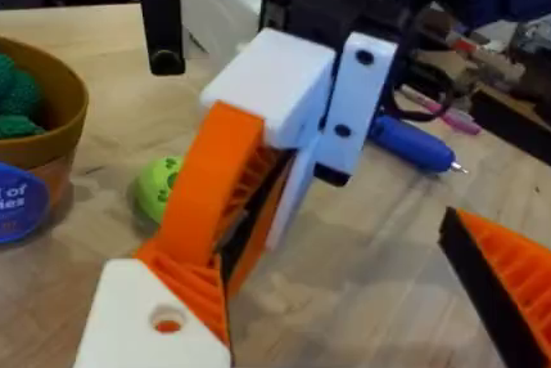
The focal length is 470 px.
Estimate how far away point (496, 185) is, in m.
0.71
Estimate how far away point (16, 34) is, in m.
0.58
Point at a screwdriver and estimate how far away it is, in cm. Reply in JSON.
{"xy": [402, 138], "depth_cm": 64.2}
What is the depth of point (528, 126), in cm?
172.7
